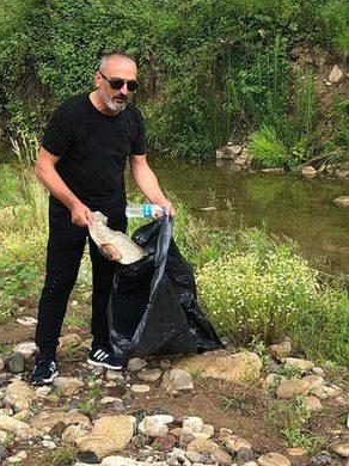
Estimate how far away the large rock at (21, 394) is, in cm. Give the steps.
Edges: (18, 379), (18, 411)
Real size ≈ 17.9 cm
Apparent size = 411 − 379 = 32 px
Focal length ≈ 730 px
Depth = focal length × real size ÷ apparent size = 730 × 17.9 ÷ 32 = 408.3 cm
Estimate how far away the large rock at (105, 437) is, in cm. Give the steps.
Edges: (76, 447), (136, 424)
Real size ≈ 31.8 cm
Apparent size = √((136 − 76)² + (447 − 424)²) = 64 px
Depth = focal length × real size ÷ apparent size = 730 × 31.8 ÷ 64 = 362.7 cm
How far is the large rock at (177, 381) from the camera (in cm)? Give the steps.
Edges: (160, 384), (193, 384)
Real size ≈ 19.6 cm
Apparent size = 193 − 160 = 33 px
Depth = focal length × real size ÷ apparent size = 730 × 19.6 ÷ 33 = 433.6 cm
